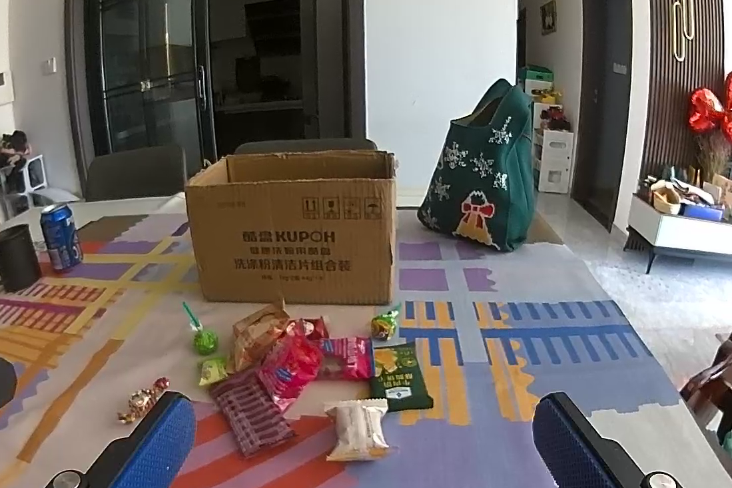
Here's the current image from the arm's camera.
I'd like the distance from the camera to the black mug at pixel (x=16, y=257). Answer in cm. Roughly 49.1 cm.
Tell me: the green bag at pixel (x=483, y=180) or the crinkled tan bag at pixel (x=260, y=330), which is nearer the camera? Pretty sure it's the crinkled tan bag.
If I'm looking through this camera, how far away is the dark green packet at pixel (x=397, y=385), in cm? 32.9 cm from the camera.
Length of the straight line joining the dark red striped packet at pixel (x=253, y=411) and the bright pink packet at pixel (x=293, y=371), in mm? 46 mm
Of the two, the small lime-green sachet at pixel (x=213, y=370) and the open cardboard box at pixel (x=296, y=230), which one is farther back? I think the open cardboard box.
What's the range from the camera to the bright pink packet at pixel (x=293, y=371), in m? Close to 0.315 m.
